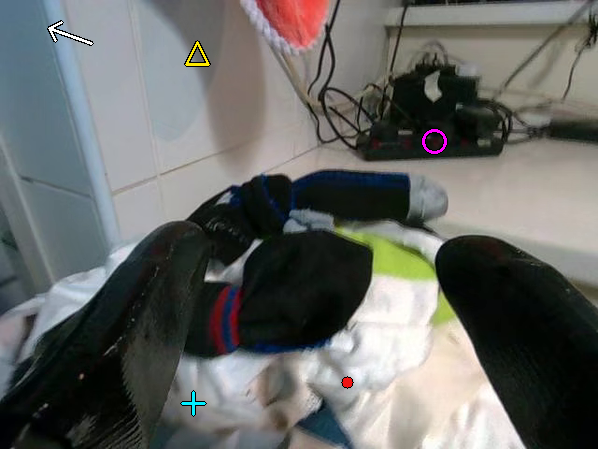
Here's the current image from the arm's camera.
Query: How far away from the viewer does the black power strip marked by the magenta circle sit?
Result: 65.9 centimeters, roughly.
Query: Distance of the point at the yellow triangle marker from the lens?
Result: Looks like 39.4 centimeters.
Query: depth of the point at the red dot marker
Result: 20.6 centimeters, roughly.
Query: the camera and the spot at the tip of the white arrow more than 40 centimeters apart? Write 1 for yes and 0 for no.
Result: 0
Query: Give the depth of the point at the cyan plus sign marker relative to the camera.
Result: Close to 21.0 centimeters.
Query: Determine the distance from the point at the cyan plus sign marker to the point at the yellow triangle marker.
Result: 33.4 centimeters or so.
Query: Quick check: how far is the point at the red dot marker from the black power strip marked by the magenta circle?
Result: Estimated: 54.9 centimeters.
